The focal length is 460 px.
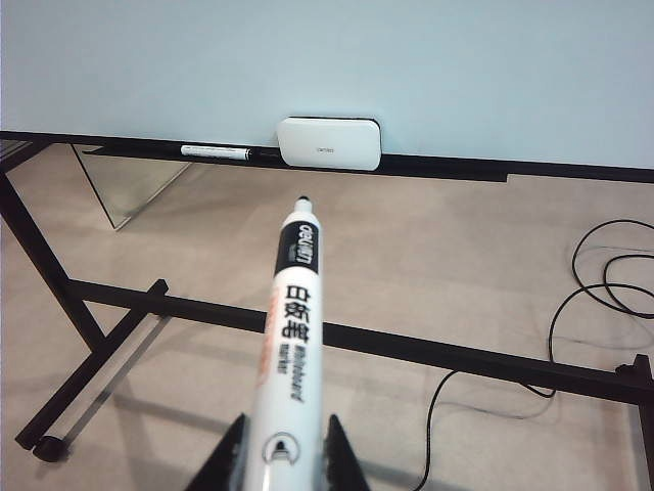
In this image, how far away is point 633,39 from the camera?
414 millimetres

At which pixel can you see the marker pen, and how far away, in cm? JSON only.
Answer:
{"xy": [291, 349], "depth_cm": 10.8}

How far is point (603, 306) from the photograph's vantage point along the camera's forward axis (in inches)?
47.63

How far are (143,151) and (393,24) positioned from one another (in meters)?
0.411

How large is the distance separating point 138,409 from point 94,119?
74.9 cm

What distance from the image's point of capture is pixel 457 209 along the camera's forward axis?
1641 millimetres

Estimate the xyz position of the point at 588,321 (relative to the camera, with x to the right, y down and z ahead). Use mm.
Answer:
(643, 196, 1177)

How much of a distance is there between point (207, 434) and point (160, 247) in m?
0.835

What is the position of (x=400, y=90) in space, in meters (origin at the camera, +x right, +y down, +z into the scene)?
(0.074, -0.169, 0.514)

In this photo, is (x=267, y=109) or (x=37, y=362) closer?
(x=267, y=109)

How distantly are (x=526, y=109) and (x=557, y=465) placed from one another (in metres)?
0.753

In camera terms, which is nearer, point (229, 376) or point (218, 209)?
point (229, 376)

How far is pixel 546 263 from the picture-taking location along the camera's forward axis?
1364 mm

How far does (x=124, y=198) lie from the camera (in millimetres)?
1873

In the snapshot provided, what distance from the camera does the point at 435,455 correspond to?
37.77 inches

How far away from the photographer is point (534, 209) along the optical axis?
1.581 meters

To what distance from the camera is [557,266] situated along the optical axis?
1.350 metres

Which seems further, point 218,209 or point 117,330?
point 218,209

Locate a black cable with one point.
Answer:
(603, 281)
